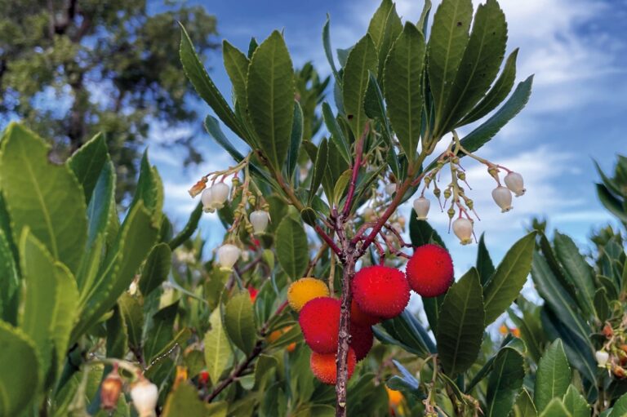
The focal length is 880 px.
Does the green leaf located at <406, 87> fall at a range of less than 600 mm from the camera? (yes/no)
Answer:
Yes
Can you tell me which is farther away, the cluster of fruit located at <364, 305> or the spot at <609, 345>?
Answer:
The spot at <609, 345> is further away.
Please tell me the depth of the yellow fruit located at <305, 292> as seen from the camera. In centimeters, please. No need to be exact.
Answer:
The camera is 36 cm from the yellow fruit located at <305, 292>.
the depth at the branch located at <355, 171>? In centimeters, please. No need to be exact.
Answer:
Roughly 36 cm from the viewpoint.
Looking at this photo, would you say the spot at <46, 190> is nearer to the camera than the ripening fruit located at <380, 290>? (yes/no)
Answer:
Yes
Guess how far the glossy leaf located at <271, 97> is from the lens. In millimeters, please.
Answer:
Maybe 329 mm.
